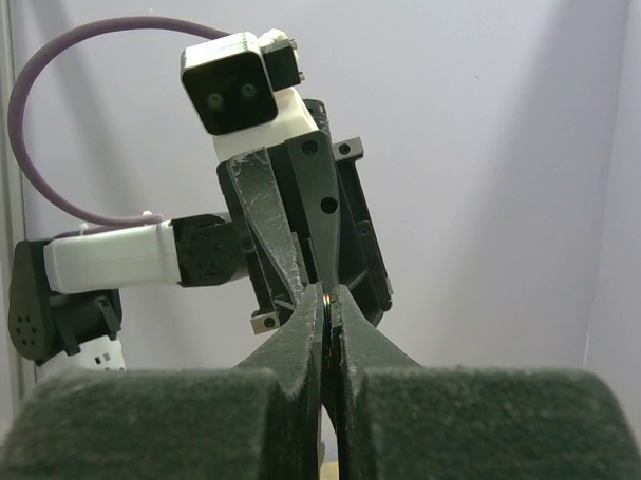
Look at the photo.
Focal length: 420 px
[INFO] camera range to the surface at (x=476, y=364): 82.0 centimetres
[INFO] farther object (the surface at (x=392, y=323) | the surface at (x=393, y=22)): the surface at (x=392, y=323)
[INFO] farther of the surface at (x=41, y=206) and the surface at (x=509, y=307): the surface at (x=509, y=307)
